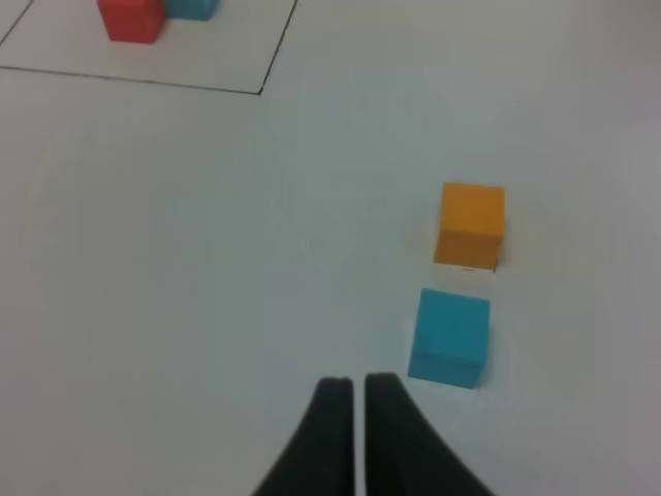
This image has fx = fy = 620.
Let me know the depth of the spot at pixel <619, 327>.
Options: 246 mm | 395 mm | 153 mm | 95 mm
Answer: 395 mm
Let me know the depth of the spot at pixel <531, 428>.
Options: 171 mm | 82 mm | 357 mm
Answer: 357 mm
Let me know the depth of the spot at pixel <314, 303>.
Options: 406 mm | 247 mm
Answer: 406 mm
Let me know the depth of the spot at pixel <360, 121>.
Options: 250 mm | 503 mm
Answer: 503 mm
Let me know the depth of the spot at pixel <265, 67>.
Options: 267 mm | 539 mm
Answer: 539 mm
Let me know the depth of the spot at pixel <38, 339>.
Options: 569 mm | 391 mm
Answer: 391 mm
